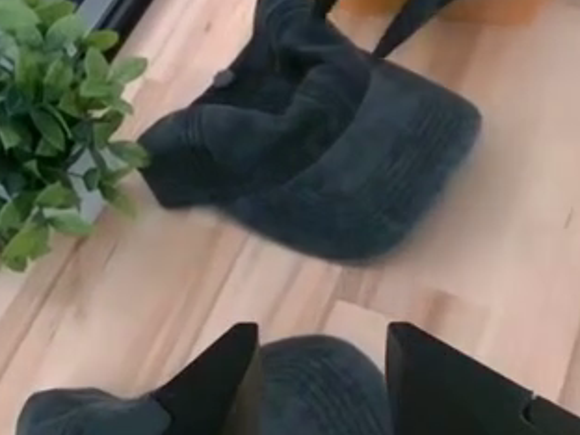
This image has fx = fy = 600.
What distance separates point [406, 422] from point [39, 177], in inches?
12 in
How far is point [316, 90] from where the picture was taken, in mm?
381 mm
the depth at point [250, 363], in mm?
89 mm
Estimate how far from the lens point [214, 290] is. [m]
0.38 m
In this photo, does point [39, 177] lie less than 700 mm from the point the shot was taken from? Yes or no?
yes
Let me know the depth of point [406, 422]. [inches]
4 in
